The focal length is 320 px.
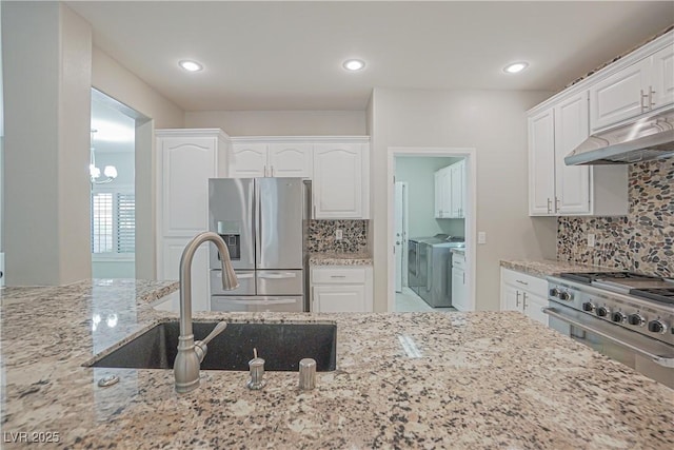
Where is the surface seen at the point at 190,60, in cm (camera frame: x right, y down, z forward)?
(-119, -133, 260)

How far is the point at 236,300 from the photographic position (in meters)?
3.02

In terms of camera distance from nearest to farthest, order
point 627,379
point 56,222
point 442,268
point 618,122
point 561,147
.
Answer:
1. point 627,379
2. point 56,222
3. point 618,122
4. point 561,147
5. point 442,268

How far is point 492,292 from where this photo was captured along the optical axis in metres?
3.18

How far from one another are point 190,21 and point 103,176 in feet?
16.4

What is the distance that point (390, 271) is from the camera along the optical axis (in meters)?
3.15

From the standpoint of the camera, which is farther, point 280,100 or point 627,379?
point 280,100

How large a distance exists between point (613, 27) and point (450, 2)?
47.7 inches

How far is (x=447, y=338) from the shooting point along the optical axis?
1060 millimetres

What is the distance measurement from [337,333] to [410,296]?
4583mm

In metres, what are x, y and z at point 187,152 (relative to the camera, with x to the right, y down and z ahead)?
(-1.50, -0.73, 3.22)

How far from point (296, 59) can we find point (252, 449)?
8.81ft

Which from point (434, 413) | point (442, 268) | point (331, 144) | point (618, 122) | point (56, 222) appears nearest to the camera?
point (434, 413)

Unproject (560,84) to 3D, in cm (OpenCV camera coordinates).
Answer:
(215, -134, 307)

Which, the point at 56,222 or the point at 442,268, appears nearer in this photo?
the point at 56,222

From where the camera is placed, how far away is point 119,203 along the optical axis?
5711 mm

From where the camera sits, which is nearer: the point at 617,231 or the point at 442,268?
the point at 617,231

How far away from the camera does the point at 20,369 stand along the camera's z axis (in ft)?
2.64

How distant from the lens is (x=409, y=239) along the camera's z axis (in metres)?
6.04

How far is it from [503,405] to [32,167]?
99.8 inches

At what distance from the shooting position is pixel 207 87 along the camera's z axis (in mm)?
3152

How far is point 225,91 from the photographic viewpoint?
10.6 feet

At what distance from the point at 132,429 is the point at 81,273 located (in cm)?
191
